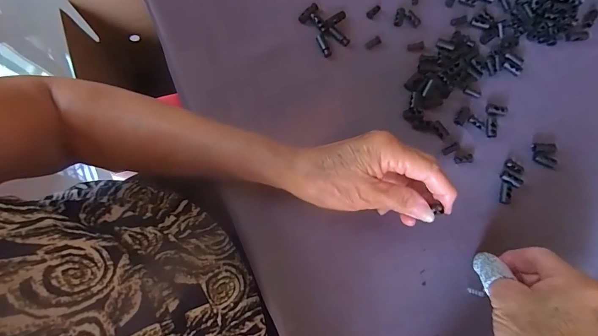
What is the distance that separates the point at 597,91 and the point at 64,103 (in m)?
0.497

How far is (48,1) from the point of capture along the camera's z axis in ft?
4.652

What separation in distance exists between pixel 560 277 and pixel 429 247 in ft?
0.315

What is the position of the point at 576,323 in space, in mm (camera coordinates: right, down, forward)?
(176, 99, 216)

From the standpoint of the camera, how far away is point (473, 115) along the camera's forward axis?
336 millimetres

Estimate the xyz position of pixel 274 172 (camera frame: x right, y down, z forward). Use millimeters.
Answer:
(-19, 4, 270)

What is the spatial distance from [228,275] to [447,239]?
20.6 cm

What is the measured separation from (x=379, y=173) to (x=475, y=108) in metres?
0.151

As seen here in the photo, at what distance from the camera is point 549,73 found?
348 millimetres

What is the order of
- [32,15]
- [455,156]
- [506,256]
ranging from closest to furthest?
[506,256], [455,156], [32,15]

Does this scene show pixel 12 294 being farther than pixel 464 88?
No

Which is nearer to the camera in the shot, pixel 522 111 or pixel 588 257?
pixel 588 257

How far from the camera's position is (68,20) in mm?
681

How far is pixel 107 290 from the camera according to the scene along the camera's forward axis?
0.747 ft

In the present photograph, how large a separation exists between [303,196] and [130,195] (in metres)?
0.198

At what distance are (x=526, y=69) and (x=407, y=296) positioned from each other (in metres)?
0.258

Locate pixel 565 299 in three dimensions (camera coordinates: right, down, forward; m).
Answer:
(0.176, 0.087, 0.225)

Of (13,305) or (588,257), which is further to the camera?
(588,257)

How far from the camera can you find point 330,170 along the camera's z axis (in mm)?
258

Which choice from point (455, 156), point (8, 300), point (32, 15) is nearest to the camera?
point (8, 300)

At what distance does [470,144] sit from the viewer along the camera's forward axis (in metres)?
0.332

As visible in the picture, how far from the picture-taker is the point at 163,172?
0.318m

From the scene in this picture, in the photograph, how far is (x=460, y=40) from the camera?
0.353m
